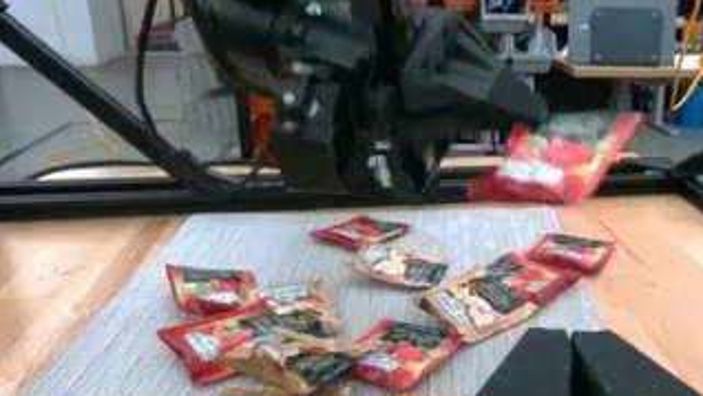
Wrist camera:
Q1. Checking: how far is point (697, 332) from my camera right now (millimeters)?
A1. Around 465 mm.

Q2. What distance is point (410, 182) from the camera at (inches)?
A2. Around 17.0 in.

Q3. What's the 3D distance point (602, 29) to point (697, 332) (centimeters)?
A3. Just about 200.5 cm.

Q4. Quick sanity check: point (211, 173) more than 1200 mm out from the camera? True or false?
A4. false

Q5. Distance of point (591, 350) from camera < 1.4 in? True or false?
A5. false

